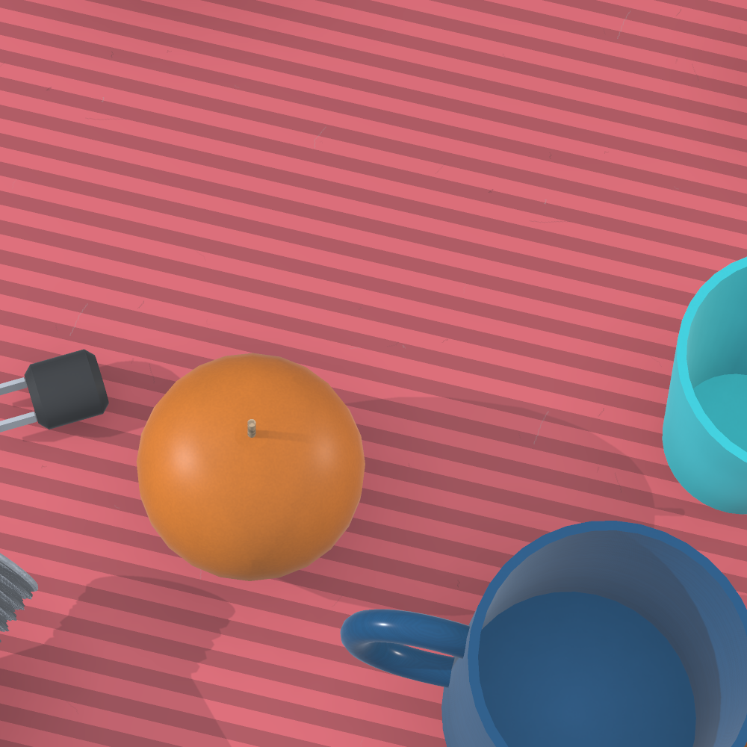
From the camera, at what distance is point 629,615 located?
0.637 m

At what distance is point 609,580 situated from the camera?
2.036 feet

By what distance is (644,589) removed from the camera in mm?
615

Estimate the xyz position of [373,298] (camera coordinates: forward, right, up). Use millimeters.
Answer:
(676, 0, 26)

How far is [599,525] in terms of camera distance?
570 millimetres

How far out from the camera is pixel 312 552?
601 millimetres

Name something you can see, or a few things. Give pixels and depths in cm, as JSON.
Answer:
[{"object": "charger", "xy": [60, 391], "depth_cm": 63.7}]

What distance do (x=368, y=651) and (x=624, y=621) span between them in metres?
0.094

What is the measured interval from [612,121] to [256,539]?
223 millimetres

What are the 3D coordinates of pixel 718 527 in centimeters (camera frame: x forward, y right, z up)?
(65.4, 11.7, -5.2)

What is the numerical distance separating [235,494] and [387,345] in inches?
4.31

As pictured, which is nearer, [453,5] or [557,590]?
[557,590]

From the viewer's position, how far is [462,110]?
70.4cm

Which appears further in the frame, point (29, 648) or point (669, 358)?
point (669, 358)

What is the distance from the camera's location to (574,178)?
69.7 centimetres

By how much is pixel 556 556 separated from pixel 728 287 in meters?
0.102

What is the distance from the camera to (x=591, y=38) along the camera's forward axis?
2.355 feet

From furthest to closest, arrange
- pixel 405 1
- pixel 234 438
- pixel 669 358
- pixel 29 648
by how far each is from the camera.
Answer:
1. pixel 405 1
2. pixel 669 358
3. pixel 29 648
4. pixel 234 438
